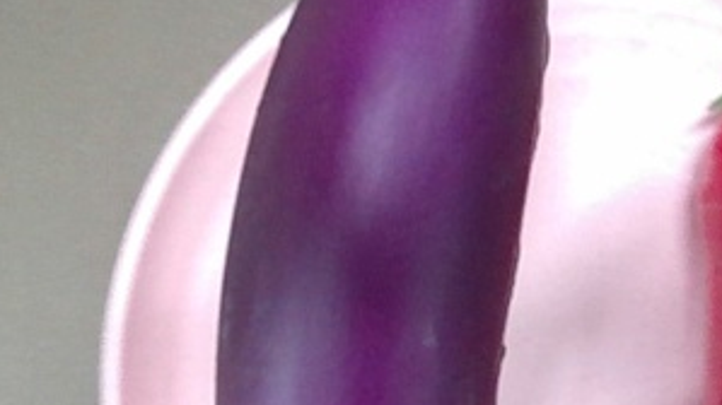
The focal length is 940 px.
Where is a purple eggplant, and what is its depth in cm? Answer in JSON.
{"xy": [392, 136], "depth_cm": 9.8}
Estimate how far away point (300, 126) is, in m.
0.101
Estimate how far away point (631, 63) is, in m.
0.193
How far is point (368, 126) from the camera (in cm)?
9.8
